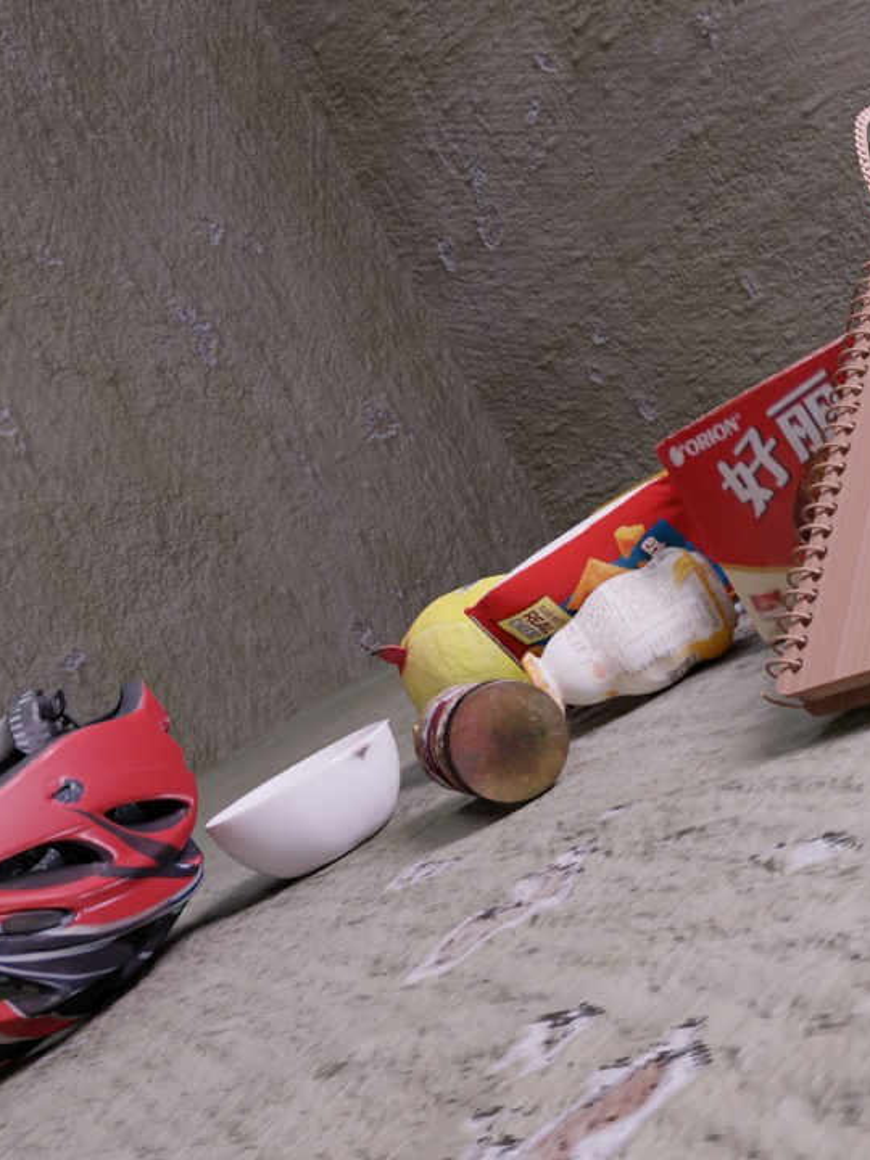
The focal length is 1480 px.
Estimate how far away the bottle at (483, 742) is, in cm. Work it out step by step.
Edges: (414, 742), (570, 742)
Physical size ≈ 7.5 cm
Size in the image = 570 - 414 = 156 px
Depth = focal length * physical size / size in the image = 1480 * 7.5 / 156 = 71.2 cm
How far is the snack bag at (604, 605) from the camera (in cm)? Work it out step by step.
Edges: (472, 620), (681, 499)
Physical size ≈ 13.2 cm
Size in the image = sqrt((681 - 472)^2 + (620 - 499)^2) = 241 px
Depth = focal length * physical size / size in the image = 1480 * 13.2 / 241 = 81.1 cm
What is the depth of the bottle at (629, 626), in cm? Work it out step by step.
Edges: (539, 688), (722, 582)
Physical size ≈ 10.8 cm
Size in the image = sqrt((722 - 539)^2 + (688 - 582)^2) = 211 px
Depth = focal length * physical size / size in the image = 1480 * 10.8 / 211 = 75.8 cm
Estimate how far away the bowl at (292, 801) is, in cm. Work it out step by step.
Edges: (222, 852), (397, 747)
Physical size ≈ 11.5 cm
Size in the image = sqrt((397 - 222)^2 + (852 - 747)^2) = 204 px
Depth = focal length * physical size / size in the image = 1480 * 11.5 / 204 = 83.4 cm
